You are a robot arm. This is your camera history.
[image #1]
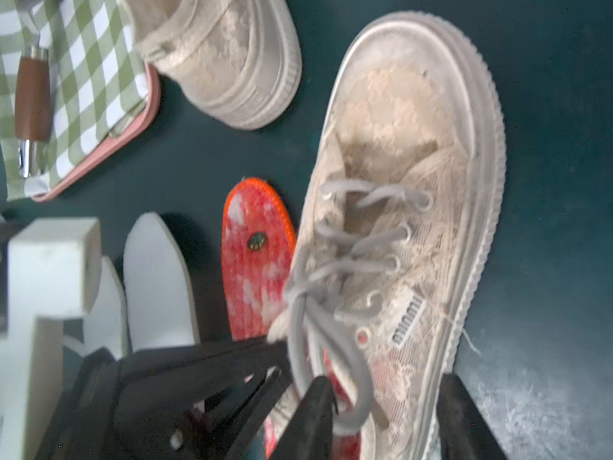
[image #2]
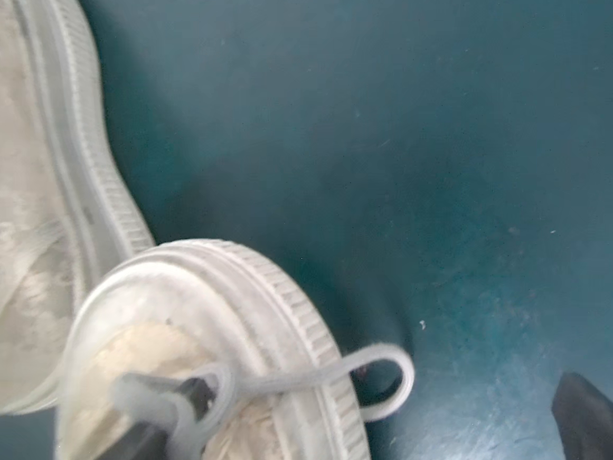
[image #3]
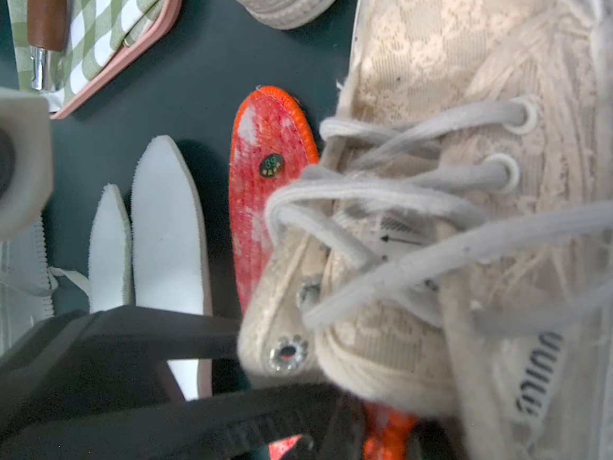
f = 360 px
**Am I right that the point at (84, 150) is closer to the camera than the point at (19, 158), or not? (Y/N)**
N

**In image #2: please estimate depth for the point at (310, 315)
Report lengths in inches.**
approx. 5.4 inches

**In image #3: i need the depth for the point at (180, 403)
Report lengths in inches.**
approx. 3.8 inches

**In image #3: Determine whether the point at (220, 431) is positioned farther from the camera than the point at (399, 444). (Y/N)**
Y

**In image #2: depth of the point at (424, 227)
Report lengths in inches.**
approx. 6.7 inches

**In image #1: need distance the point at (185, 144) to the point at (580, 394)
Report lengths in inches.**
approx. 12.9 inches

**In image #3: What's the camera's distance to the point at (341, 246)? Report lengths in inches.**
approx. 3.4 inches

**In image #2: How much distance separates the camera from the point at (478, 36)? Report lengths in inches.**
approx. 6.5 inches

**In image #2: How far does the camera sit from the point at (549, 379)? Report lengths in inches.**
approx. 5.9 inches

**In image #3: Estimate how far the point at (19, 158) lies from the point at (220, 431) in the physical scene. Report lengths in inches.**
approx. 3.1 inches

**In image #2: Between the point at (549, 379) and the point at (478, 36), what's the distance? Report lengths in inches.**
approx. 6.3 inches

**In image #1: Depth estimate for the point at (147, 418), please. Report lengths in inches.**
approx. 6.7 inches

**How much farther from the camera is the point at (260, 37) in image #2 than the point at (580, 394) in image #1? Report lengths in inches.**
1.5 inches

